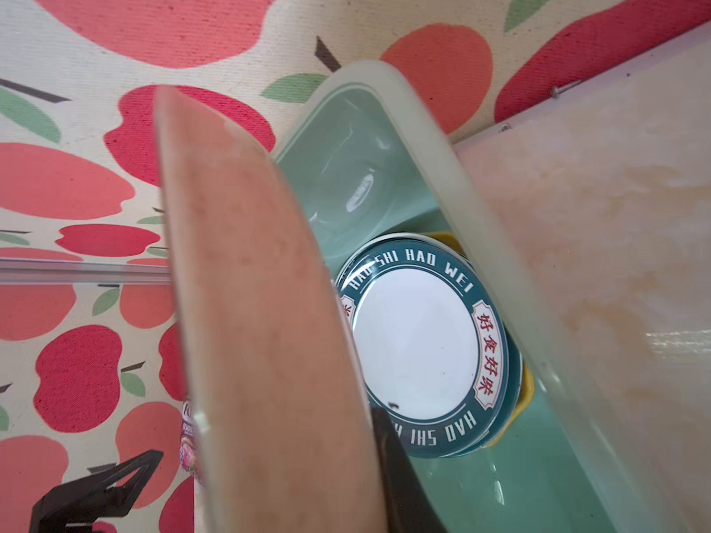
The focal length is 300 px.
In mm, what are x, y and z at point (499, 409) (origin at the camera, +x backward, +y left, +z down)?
(-232, -107, 100)

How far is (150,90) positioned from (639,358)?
41.1cm

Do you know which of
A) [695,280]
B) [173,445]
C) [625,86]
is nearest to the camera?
[695,280]

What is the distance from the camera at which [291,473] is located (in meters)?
0.06

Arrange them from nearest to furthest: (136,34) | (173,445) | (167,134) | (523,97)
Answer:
(167,134) < (136,34) < (523,97) < (173,445)

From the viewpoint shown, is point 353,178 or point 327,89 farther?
point 353,178

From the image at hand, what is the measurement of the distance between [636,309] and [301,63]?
300mm

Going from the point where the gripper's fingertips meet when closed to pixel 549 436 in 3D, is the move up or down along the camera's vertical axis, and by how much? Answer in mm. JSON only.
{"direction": "down", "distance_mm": 82}

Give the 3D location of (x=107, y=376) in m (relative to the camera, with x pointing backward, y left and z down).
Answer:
(-0.615, 0.519, 0.215)

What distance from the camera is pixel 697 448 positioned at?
204mm

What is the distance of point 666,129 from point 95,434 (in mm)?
916

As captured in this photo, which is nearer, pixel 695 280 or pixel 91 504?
pixel 695 280

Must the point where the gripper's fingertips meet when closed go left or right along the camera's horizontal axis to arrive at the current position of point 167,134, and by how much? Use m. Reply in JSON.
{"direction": "left", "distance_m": 0.043}

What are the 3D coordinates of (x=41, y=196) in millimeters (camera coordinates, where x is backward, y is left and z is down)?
(-346, 381, -80)

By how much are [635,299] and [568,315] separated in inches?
1.66

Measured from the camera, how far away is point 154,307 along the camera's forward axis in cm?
70.4

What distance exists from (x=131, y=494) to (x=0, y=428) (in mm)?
474

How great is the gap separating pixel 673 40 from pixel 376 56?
22.2 cm

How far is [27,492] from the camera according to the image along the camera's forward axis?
1.664ft

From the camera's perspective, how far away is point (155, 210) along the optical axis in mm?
417

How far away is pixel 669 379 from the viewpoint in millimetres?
213

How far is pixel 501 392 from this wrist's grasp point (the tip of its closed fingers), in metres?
0.18

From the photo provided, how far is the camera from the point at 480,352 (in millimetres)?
248

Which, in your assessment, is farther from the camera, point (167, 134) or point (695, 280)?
point (695, 280)

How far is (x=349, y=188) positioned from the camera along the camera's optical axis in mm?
228

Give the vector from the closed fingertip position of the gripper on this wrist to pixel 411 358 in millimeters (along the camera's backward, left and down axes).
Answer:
(-193, -57, 35)

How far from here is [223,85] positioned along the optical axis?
0.754 ft
